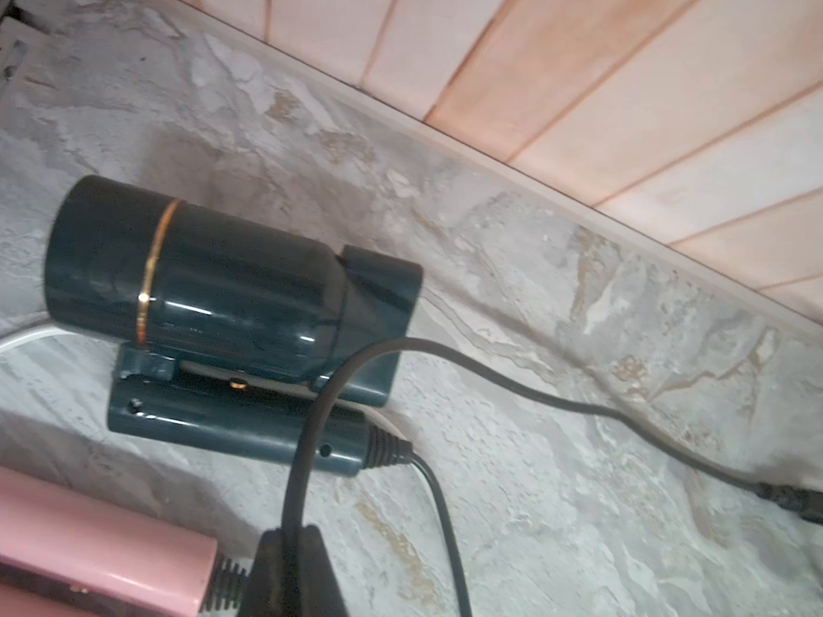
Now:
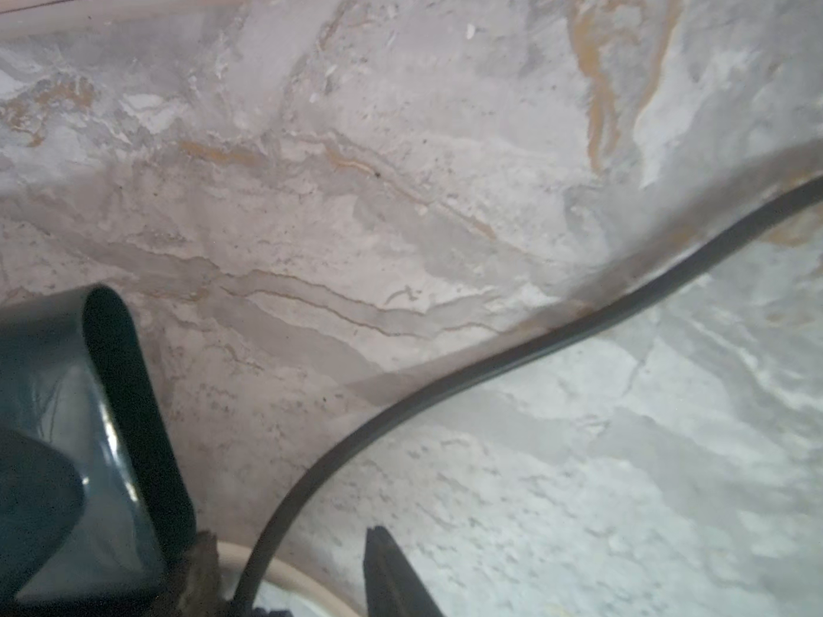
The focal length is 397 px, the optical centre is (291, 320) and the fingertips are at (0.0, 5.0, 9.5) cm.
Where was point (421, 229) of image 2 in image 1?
[501, 307]
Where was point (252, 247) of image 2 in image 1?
[428, 276]
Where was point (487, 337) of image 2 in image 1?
[512, 365]
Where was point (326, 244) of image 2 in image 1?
[460, 292]
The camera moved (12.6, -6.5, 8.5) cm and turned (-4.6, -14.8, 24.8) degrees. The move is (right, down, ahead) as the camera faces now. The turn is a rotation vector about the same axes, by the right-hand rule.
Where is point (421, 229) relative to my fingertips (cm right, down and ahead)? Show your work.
Match in image 1: (501, 307)
Lens distortion: small
With the camera's turn undone = (501, 307) rotated by (4.6, 14.8, -24.8) degrees = (619, 139)
Shift in x = 619 - 421 = 198 px
Pixels from centre = 619 - 291 = 328 px
Depth = (focal length * move right - pixels from centre * move ahead) / shift = (397 * 12.6 - 328 * 8.5) / 198 = (5002.2 - 2788) / 198 = 2214.2 / 198 = 11.2 cm
Right of the camera ~ 3.7 cm
Down from the camera ~ -2.4 cm
Offset = (right, down, depth) - fingertips = (3.7, -2.4, 11.2) - (0.0, 5.0, 9.5) = (3.7, -7.4, 1.7) cm
Would the fingertips close on that exact spot? no
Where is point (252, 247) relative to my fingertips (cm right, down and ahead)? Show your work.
Match in image 1: (428, 276)
Lens distortion: small
With the camera's turn undone = (428, 276) rotated by (4.6, 14.8, -24.8) degrees = (512, 151)
Shift in x = 512 - 252 = 260 px
Pixels from centre = 512 - 291 = 221 px
Depth = (focal length * move right - pixels from centre * move ahead) / shift = (397 * 12.6 - 221 * 8.5) / 260 = (5002.2 - 1878.5) / 260 = 3123.7 / 260 = 12.0 cm
Right of the camera = (x - centre x) * depth / focal length = (252 - 291) * 12.0 / 397 = -1.2 cm
Down from the camera = (y - centre y) * depth / focal length = (247 - 320) * 12.0 / 397 = -2.2 cm
Offset = (right, down, depth) - fingertips = (-1.2, -2.2, 12.0) - (0.0, 5.0, 9.5) = (-1.2, -7.2, 2.5) cm
Would the fingertips close on that exact spot? no
